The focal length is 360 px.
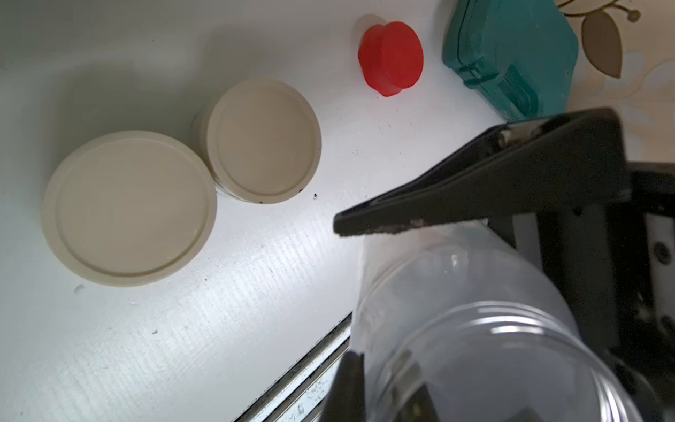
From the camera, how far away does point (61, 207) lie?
194 millimetres

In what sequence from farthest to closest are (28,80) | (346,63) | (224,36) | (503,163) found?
1. (346,63)
2. (224,36)
3. (28,80)
4. (503,163)

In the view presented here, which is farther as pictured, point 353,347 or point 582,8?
point 582,8

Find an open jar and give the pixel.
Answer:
(478, 347)

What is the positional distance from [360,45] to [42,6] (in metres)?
0.24

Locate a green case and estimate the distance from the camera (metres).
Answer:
(507, 31), 0.406 metres

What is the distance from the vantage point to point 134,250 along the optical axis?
0.697ft

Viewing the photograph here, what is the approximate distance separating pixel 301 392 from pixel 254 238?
0.14m

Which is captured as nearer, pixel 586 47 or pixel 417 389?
pixel 417 389

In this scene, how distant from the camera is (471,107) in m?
0.46

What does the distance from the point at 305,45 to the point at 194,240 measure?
0.20m

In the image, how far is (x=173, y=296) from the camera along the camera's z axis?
29.2cm

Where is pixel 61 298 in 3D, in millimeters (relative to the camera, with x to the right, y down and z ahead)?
(-173, 49, 258)

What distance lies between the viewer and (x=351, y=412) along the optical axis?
7.6 centimetres

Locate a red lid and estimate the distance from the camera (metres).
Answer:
(390, 56), 0.344 metres

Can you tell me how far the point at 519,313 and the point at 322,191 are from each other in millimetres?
279

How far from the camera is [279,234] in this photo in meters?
0.33

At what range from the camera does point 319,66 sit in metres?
0.34

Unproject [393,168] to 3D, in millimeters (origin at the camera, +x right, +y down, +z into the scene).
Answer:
(66, -46, 399)

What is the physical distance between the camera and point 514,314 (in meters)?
0.08
